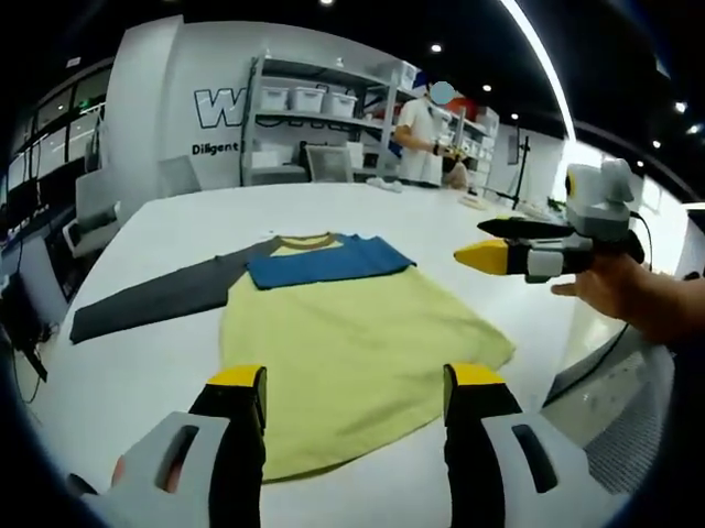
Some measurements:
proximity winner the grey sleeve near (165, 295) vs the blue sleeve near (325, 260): grey sleeve
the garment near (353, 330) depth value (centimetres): 28
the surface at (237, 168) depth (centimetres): 218
